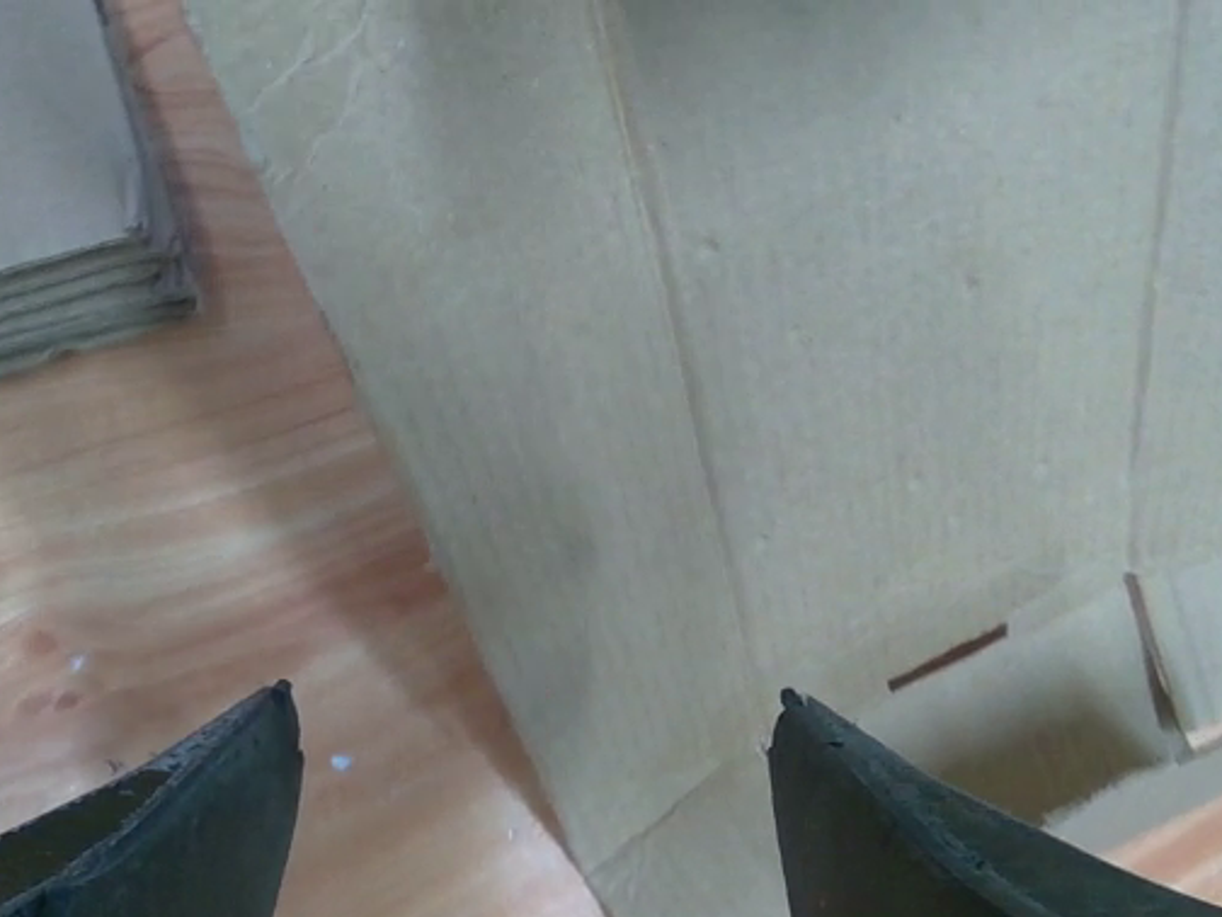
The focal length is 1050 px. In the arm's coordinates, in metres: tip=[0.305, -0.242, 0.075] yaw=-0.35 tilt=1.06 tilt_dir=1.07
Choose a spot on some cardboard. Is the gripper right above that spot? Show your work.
Cardboard: pixel (871, 304)
Spot straight below the gripper: (453, 722)
Gap right in the image ~ 0.056 m
Gap up in the image ~ 0.068 m
Image right, in the arm's axes = (cos(yaw), sin(yaw)) = (cos(-0.35), sin(-0.35)) = (0.939, -0.343)
Image up, in the arm's axes = (-sin(yaw), cos(yaw)) = (0.343, 0.939)
Move = gap right * image right + gap up * image up = 0.056 * (0.939, -0.343) + 0.068 * (0.343, 0.939) = (0.076, 0.045) m
Goal = tip + move = (0.305, -0.242) + (0.076, 0.045) = (0.381, -0.197) m
Distance to move = sqrt(0.076**2 + 0.045**2) = 0.088 m
Lined up (within 0.02 m)? 0.088 >= 0.02, so no
